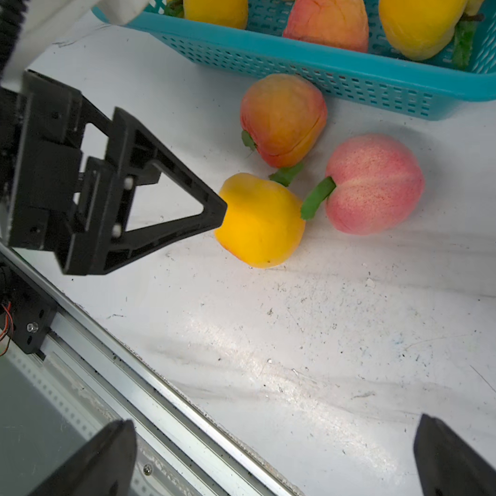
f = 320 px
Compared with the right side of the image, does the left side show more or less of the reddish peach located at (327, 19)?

less

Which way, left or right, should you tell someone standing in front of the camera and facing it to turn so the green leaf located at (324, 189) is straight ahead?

left

